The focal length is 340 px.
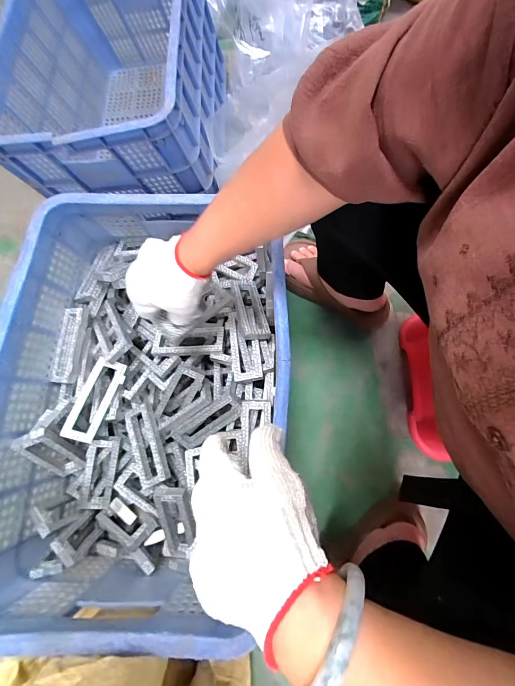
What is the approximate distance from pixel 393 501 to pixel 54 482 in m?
0.550

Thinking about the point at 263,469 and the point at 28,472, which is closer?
the point at 263,469

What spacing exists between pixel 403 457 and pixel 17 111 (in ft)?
3.134

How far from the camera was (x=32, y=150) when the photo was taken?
0.521 m

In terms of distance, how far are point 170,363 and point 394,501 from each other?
0.454 meters

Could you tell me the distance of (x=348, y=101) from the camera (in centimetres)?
19.4

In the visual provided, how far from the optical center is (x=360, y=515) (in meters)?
0.649

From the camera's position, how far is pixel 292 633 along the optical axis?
0.203 meters

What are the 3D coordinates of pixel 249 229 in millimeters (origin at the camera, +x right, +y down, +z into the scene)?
(-7, -114, 319)

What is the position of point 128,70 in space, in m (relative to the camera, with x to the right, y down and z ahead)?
(-0.343, -0.732, 0.820)

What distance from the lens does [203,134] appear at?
613mm

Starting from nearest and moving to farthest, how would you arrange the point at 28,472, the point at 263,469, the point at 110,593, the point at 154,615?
the point at 263,469 → the point at 154,615 → the point at 110,593 → the point at 28,472

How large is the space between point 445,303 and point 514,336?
0.041m

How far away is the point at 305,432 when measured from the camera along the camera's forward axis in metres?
0.689

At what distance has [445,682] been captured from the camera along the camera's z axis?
188 mm

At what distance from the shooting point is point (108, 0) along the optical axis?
2.170ft

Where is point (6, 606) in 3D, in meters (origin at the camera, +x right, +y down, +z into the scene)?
(-0.276, 0.282, 0.464)

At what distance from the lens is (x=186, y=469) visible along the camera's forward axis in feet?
1.835

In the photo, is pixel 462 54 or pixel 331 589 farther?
pixel 331 589

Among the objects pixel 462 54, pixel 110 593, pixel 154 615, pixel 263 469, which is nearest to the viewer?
pixel 462 54

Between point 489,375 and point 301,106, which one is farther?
point 301,106

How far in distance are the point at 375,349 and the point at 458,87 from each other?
0.604 m

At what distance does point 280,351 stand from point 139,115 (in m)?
0.780
